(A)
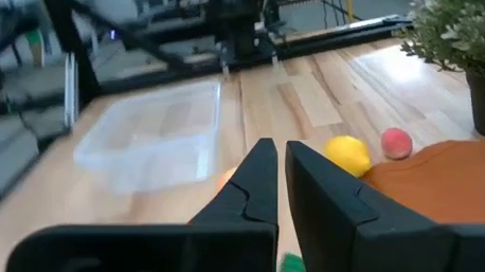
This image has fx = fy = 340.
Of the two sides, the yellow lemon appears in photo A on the right.
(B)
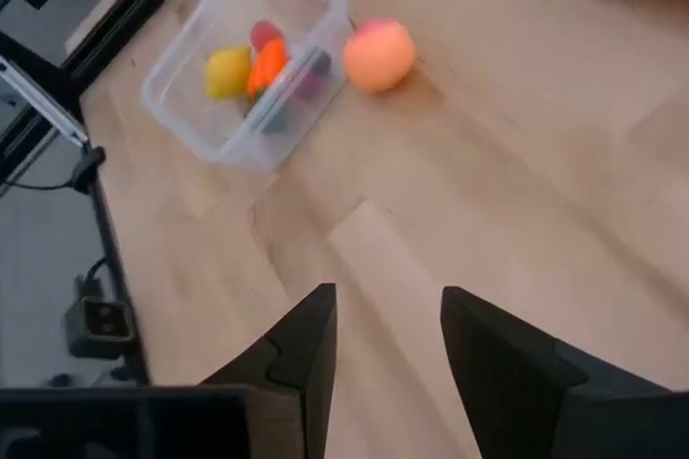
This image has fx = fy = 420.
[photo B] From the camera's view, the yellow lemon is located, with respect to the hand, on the left.
